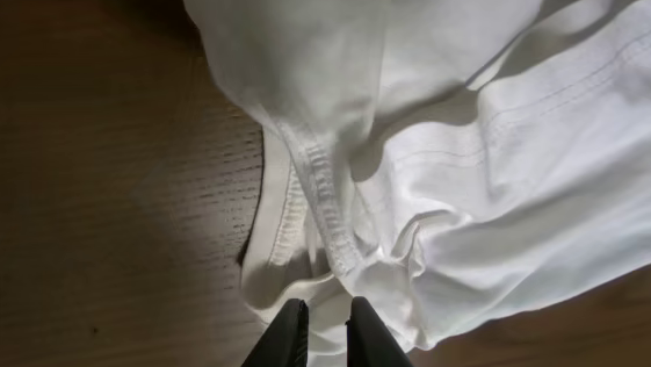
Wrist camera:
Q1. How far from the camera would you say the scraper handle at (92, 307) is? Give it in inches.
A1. Not visible.

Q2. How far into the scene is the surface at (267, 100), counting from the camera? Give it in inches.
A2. About 5 in.

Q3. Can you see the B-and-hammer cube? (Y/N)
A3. N.

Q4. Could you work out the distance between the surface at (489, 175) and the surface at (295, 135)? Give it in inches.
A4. About 3 in.

